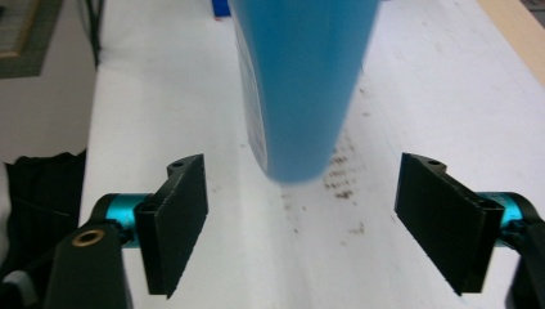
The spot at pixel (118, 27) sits 354 mm from the camera.
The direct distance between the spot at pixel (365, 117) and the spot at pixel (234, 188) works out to 155 mm.
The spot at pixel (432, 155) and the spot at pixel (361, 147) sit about 71 mm from each other.
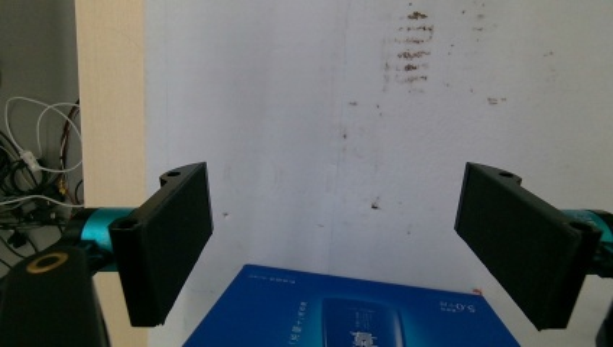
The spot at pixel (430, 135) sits 293 mm from the camera.
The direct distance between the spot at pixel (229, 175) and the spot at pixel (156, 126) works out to 92 mm.
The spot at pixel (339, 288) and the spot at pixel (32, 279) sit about 276 mm from each other.
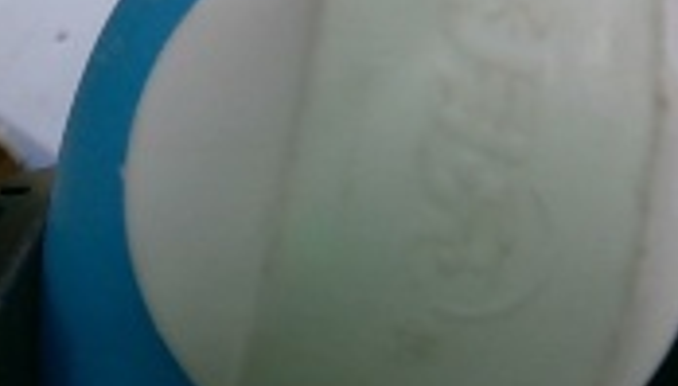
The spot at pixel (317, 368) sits 64 mm from the camera.
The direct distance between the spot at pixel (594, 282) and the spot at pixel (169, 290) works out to 32 mm.
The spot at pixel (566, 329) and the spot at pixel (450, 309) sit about 9 mm from each other.
